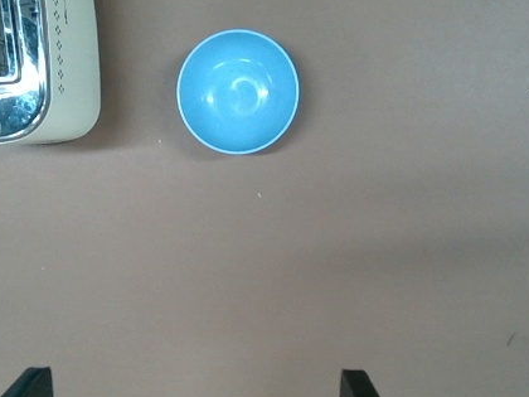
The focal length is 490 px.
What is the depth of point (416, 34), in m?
0.572
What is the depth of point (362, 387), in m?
0.135
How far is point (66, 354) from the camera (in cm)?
65.3
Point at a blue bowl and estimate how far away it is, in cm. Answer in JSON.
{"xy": [238, 80], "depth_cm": 57.1}
